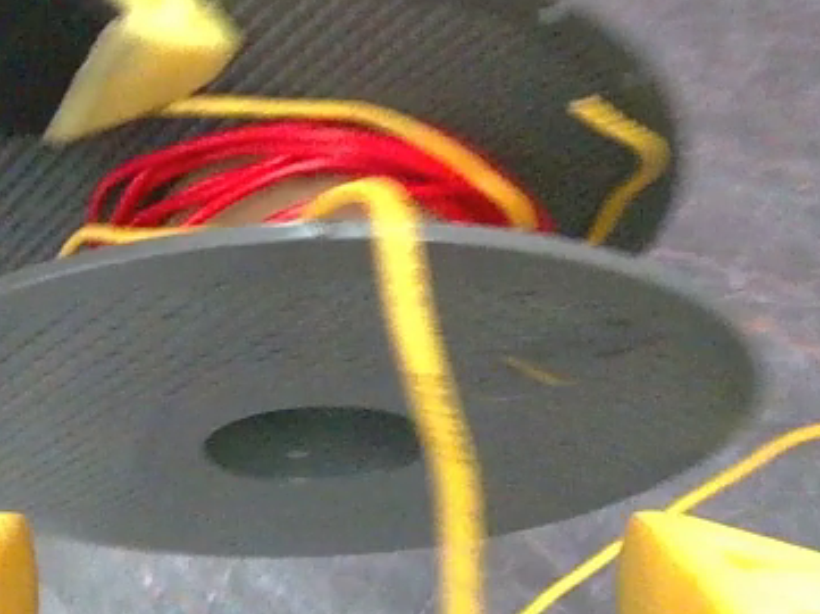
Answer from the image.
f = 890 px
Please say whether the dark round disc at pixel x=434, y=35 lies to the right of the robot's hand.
Yes
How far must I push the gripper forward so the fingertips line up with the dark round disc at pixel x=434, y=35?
About 4.6 inches
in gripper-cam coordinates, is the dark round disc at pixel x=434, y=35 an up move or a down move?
Up
